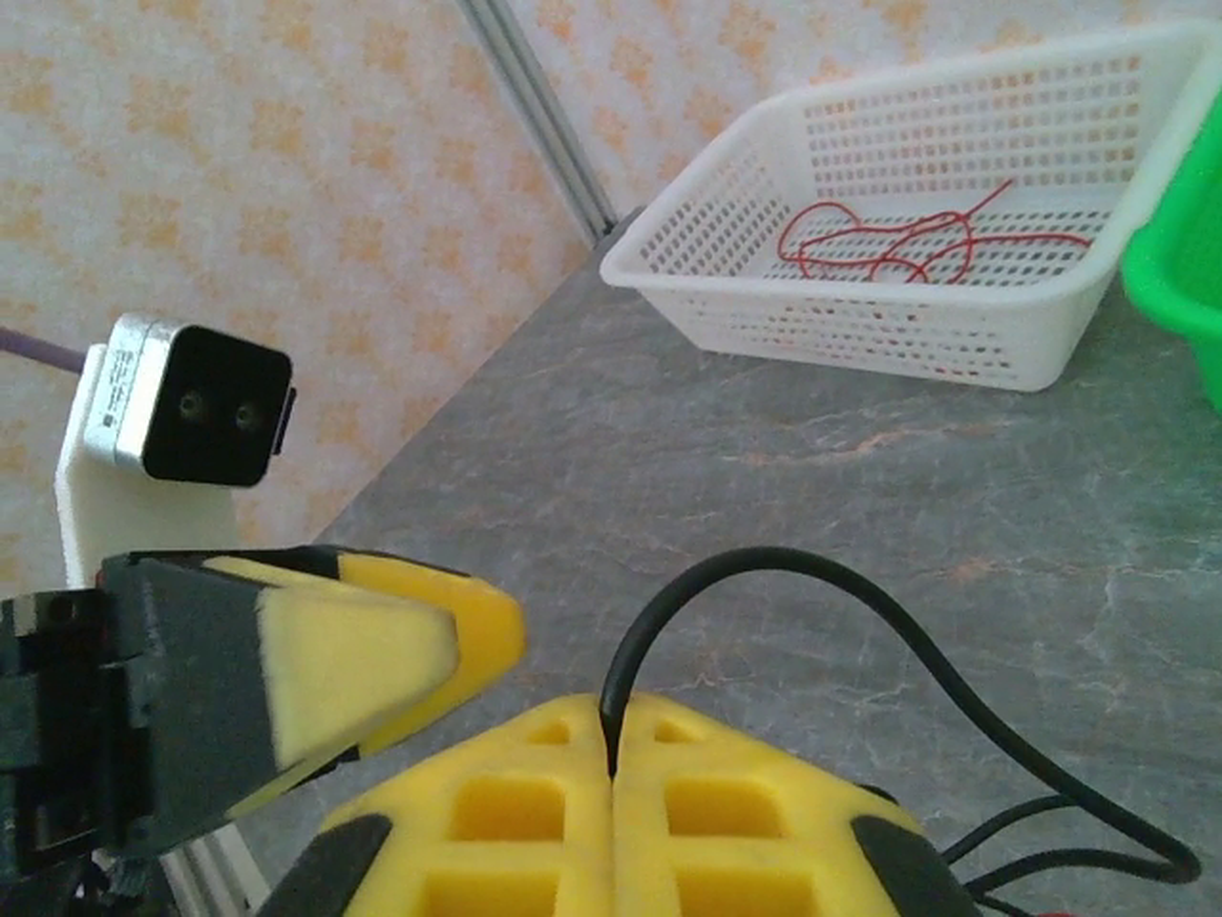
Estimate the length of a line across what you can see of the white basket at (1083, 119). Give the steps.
Real size ≈ 30.4 cm
Edges: (635, 288), (1160, 195)
Size in the image = √((1160 - 635)² + (288 - 195)²) = 533 px
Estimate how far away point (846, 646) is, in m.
0.385
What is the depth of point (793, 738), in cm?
36.5
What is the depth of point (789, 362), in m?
0.562
